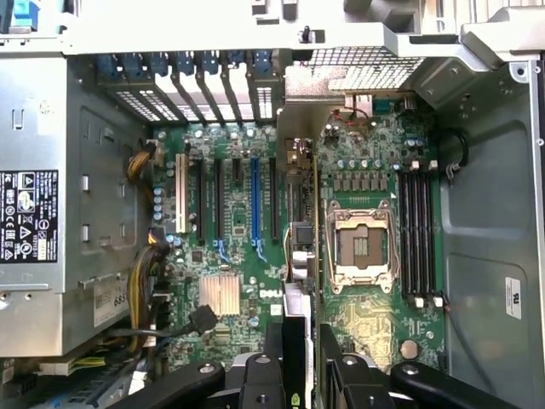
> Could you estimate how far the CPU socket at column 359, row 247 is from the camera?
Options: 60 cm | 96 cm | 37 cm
37 cm
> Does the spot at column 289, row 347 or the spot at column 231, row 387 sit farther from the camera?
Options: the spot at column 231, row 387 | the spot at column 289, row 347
the spot at column 289, row 347
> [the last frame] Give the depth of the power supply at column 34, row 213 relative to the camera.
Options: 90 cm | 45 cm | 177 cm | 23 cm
23 cm
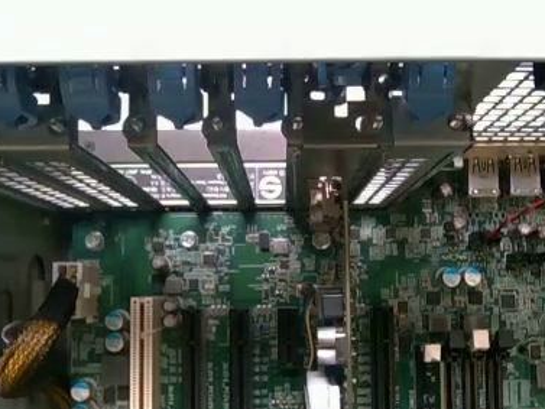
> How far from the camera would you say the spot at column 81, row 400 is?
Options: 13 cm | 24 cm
24 cm
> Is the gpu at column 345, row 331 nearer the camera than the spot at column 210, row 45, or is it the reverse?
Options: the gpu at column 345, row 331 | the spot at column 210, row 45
the spot at column 210, row 45
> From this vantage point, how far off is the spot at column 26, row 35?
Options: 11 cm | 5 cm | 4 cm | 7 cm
11 cm
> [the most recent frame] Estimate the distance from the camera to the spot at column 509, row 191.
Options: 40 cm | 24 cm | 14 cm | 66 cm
24 cm
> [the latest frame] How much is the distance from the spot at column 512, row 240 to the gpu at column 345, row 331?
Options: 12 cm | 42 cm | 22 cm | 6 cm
12 cm
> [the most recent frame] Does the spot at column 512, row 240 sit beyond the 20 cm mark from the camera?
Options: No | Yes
Yes
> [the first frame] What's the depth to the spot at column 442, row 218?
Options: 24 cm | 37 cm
37 cm
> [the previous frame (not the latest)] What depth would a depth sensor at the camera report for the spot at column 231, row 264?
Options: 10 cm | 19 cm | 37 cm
37 cm
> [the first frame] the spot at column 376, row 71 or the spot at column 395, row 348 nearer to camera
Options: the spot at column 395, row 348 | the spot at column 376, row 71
the spot at column 376, row 71
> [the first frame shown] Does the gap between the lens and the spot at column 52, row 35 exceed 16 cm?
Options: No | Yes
Yes
